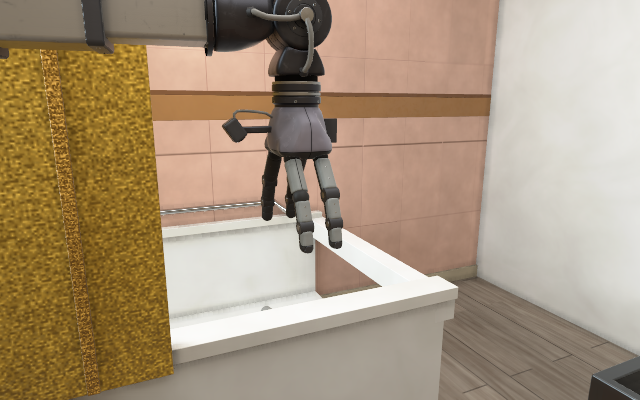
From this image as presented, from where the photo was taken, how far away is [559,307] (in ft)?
7.531

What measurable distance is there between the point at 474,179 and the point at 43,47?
8.425ft

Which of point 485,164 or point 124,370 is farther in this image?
point 485,164

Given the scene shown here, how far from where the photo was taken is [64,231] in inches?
32.34

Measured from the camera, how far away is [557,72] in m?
2.185

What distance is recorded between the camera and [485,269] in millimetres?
2762

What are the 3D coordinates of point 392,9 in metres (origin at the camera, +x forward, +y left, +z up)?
(2.200, -0.376, 0.987)

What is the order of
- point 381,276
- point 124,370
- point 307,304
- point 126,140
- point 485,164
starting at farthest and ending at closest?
point 485,164, point 381,276, point 307,304, point 124,370, point 126,140

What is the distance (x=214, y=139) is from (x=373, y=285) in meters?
1.244

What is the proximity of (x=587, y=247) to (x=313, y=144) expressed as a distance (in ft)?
7.007

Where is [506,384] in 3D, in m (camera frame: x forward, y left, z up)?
(1.747, -0.767, -0.759)

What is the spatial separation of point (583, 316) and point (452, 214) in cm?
87.2

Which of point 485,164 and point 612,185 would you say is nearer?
point 612,185

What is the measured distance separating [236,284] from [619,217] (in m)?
1.849

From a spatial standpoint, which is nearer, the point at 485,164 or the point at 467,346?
the point at 467,346

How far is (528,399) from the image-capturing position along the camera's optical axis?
165.9 centimetres

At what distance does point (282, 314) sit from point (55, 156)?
0.658 meters

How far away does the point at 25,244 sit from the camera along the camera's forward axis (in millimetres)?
799

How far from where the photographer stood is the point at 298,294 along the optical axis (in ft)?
7.513

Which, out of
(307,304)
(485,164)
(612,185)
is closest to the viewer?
(307,304)

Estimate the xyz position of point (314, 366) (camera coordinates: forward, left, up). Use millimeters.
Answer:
(1181, 15, -463)

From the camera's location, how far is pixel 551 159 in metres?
2.260

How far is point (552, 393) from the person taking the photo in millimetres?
1693
